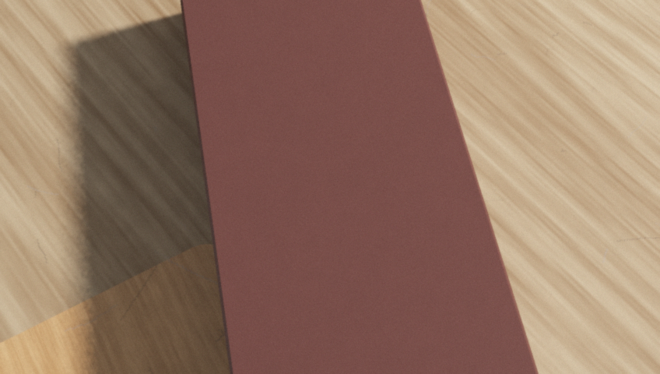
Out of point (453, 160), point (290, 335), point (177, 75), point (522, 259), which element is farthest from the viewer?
point (177, 75)

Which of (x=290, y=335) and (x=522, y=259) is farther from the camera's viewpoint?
(x=522, y=259)

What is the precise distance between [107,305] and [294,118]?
75 mm

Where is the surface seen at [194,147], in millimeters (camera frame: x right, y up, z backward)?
(-42, 12, -278)

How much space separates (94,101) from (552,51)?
15.1cm

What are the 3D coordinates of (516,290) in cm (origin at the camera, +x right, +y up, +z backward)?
(5.3, -2.9, -25.3)

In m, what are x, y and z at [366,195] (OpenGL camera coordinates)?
(0.009, -0.002, -0.233)

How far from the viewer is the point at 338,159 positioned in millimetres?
238

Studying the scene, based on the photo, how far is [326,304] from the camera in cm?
21.7

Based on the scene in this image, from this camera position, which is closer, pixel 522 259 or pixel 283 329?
pixel 283 329

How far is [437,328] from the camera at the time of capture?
21.4cm

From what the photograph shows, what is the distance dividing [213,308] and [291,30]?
3.28 inches

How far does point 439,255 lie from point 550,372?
0.049 meters

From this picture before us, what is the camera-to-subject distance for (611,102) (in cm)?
28.6

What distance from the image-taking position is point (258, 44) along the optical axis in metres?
0.258

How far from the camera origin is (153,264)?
0.846 feet

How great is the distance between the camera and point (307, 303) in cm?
21.7

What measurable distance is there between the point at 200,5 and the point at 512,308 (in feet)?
0.420

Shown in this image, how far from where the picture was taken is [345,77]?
252 mm

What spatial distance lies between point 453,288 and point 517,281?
1.66 inches

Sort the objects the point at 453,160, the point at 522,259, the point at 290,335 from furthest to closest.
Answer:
the point at 522,259 > the point at 453,160 > the point at 290,335

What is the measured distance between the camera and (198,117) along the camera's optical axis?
9.67 inches

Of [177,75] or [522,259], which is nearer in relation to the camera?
[522,259]
